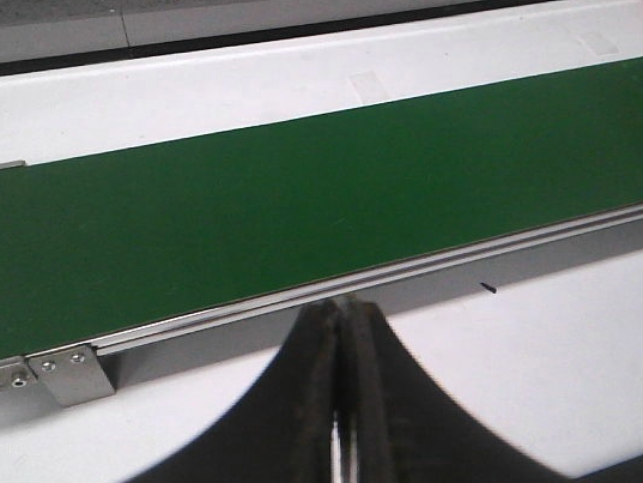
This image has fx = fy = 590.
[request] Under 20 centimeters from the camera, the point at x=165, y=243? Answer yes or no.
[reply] No.
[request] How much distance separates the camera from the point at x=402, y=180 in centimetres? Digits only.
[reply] 42.2
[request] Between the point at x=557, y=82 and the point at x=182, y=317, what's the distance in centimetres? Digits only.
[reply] 36.1
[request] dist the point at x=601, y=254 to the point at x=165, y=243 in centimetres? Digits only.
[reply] 33.9
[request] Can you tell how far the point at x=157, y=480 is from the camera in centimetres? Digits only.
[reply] 6.3
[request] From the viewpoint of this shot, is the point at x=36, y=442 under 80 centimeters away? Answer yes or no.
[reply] Yes.
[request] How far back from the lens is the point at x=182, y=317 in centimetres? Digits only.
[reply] 35.6
